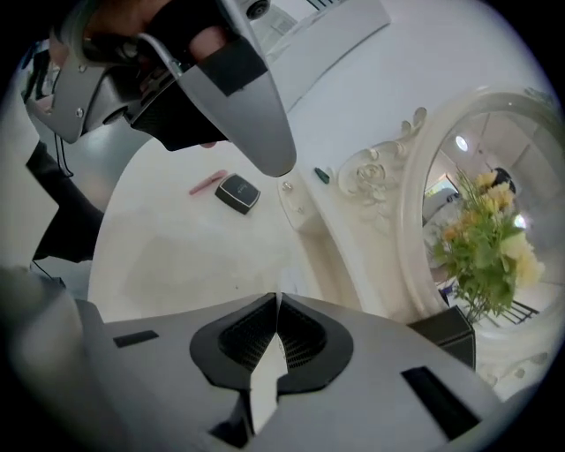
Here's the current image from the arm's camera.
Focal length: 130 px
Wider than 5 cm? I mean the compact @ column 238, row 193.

Yep.

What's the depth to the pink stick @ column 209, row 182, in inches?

8.2 in or so.

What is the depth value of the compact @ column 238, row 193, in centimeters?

Somewhere near 21.2 cm.

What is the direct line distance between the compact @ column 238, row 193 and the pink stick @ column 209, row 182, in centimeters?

I'd say 5.8 cm.

